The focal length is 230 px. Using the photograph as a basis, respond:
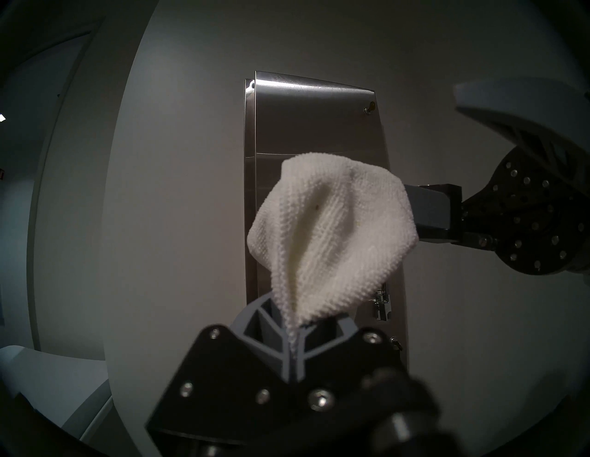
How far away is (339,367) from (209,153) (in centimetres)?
48.0

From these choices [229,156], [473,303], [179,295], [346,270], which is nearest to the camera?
[346,270]

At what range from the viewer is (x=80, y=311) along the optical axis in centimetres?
55.4

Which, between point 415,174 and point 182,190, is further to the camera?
point 415,174

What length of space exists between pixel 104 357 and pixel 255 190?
69.2cm

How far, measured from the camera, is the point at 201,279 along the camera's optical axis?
410 mm

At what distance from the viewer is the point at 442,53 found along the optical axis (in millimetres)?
575

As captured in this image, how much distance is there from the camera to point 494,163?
492mm

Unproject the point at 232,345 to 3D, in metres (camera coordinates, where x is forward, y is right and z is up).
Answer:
(0.072, -0.021, -0.039)

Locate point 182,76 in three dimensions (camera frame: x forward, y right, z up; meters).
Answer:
(0.468, -0.261, 0.360)

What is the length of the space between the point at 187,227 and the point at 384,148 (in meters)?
0.460

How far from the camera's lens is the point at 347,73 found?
0.588 meters

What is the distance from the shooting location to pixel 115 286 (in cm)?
36.8

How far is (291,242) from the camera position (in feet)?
0.289

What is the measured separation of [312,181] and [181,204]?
0.407m

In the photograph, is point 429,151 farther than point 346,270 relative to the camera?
Yes

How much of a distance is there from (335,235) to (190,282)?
0.392 metres

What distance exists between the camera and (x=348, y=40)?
24.41 inches

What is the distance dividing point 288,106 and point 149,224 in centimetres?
36.6

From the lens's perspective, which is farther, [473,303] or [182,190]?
[473,303]

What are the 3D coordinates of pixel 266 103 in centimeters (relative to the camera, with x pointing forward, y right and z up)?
(44.1, -5.8, 25.8)

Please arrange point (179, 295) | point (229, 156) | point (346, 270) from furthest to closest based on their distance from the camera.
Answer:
point (229, 156) > point (179, 295) > point (346, 270)

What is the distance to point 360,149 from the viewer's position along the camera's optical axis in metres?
0.482
